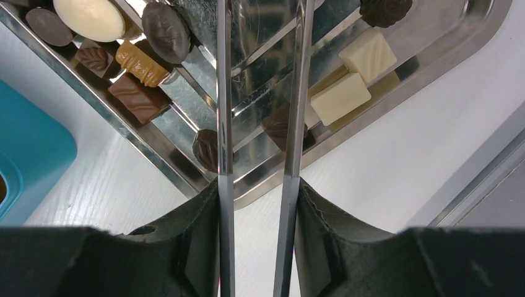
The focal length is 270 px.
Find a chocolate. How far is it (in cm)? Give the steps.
Pixel: (340, 98)
Endpoints: (316, 113), (363, 83)
Apparent span = √((363 - 316)² + (113 - 83)²) = 56 px
Actual span ≈ 3.6 cm
Distance from the camera = focal length × actual span / apparent span = 270 × 3.6 / 56 = 17.4 cm
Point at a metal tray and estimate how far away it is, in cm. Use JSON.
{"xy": [260, 37], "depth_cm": 17.9}
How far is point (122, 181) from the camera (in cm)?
22.7
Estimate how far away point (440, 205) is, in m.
0.25
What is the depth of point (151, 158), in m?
0.20
